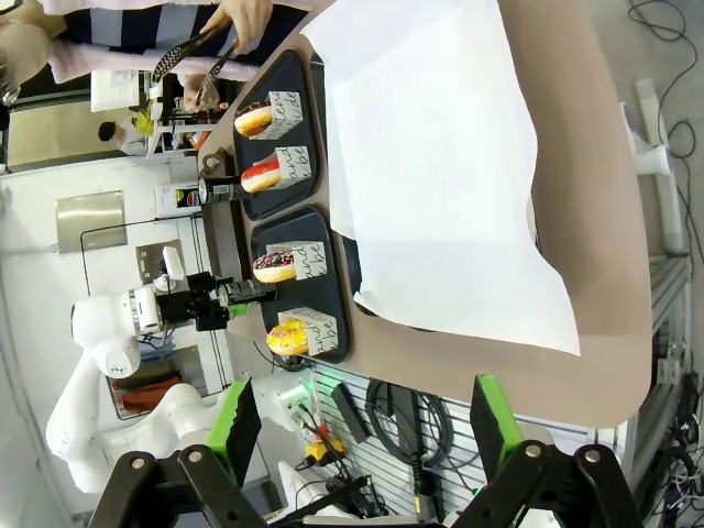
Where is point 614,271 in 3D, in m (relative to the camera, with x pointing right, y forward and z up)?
(0.207, 0.276, 0.001)

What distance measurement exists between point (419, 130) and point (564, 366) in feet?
0.890

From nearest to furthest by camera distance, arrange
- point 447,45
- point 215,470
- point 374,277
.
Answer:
point 215,470 < point 447,45 < point 374,277

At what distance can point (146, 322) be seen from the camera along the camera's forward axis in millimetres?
621

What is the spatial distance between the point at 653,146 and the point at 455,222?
0.878m

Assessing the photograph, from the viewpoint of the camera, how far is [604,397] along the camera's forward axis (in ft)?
0.968

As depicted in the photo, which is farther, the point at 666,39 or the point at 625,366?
the point at 666,39

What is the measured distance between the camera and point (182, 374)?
165.40 inches

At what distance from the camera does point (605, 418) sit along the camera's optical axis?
29.5 centimetres

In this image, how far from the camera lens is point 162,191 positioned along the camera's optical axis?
3840 mm

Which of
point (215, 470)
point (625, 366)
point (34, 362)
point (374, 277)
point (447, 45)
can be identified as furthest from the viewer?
point (34, 362)

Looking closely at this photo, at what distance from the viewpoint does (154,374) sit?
402.2 centimetres

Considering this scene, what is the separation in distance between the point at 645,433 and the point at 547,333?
50.4 centimetres

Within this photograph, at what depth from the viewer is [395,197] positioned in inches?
16.91

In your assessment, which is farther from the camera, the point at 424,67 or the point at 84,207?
the point at 84,207

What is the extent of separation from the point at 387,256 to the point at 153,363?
4.369m

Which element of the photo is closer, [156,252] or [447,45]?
[447,45]

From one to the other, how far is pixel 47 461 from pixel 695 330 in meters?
5.304

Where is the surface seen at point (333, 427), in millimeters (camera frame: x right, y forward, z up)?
(-57, 916, -375)

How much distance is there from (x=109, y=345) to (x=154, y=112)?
2.494 metres

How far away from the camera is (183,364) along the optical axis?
13.813ft

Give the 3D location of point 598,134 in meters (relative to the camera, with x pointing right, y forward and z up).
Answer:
(0.192, 0.264, 0.109)

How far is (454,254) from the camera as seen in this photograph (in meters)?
0.384
